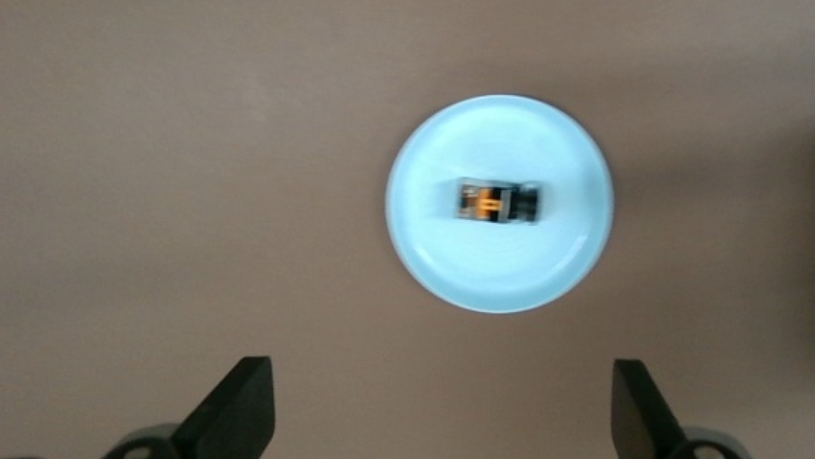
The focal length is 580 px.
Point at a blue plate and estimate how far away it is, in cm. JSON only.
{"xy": [483, 266], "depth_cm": 50.2}
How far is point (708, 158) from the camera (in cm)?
49.5
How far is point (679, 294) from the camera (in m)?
0.513
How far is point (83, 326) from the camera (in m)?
0.513
